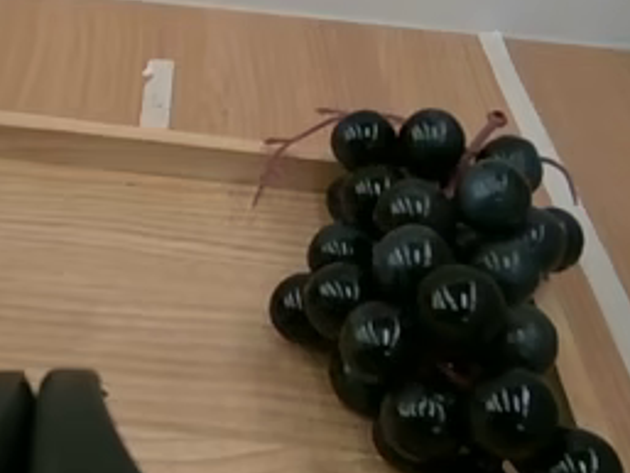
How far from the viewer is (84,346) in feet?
0.912

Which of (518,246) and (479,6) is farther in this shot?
(479,6)

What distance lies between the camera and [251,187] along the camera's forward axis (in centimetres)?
35.1

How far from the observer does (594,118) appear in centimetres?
45.1

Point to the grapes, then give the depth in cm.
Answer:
(437, 295), 24.1 cm

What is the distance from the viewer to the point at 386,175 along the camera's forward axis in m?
0.303

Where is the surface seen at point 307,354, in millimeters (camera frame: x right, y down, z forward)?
(-3, 35, 294)

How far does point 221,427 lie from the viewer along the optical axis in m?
0.266

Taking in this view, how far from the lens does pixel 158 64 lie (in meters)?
0.425

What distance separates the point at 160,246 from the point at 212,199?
32 mm

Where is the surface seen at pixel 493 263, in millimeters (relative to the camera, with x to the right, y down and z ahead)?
(47, 7, 272)

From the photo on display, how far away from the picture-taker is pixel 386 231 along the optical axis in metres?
0.282

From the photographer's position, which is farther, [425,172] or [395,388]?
[425,172]

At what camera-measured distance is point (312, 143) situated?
39.7 centimetres

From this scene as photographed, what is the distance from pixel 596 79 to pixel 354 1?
12.2 centimetres

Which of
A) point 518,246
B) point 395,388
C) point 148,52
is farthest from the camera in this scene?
point 148,52

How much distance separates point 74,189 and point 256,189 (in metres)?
0.066

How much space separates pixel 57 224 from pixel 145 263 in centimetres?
3.5
